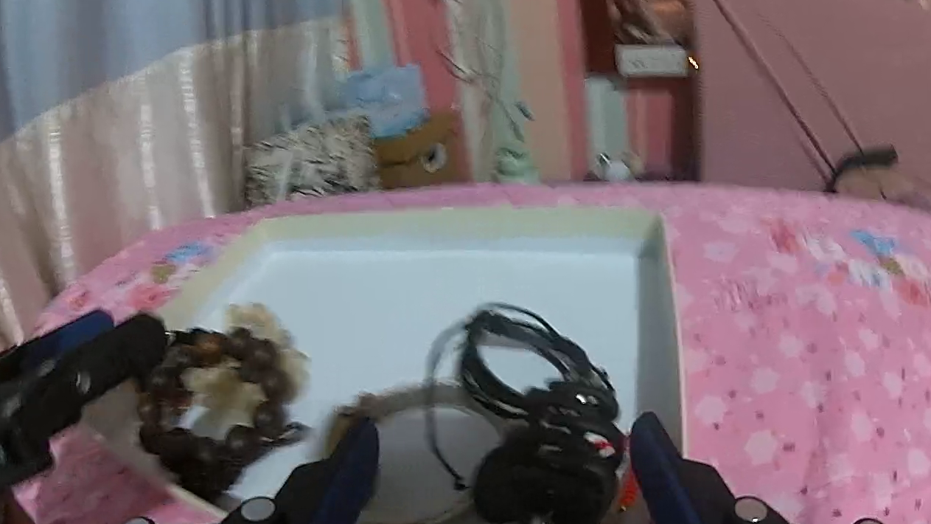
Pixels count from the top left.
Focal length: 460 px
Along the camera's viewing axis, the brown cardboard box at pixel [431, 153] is 0.920 m out.
